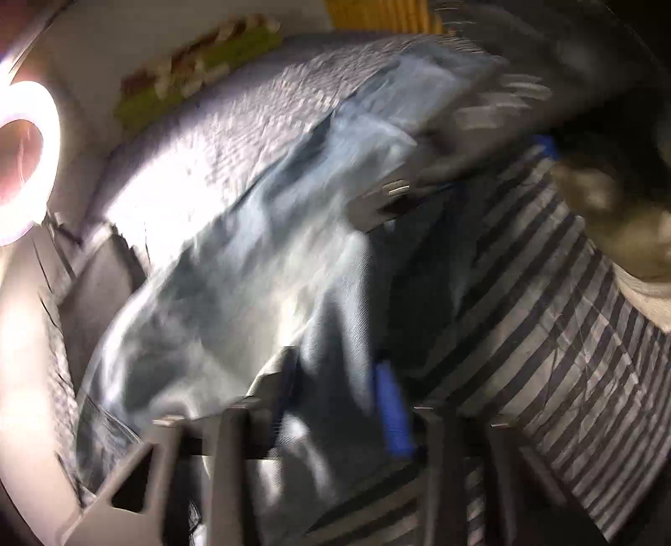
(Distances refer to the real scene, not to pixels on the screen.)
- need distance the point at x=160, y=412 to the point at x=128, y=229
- 14.9 inches
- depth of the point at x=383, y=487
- 4.9 inches
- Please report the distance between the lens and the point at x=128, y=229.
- 13.8 inches
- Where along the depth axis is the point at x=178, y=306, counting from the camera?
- 7.0 inches
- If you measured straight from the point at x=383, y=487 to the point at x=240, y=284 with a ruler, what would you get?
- 7.3 inches
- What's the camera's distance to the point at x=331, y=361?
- 4.7 inches
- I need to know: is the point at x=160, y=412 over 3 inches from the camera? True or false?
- true
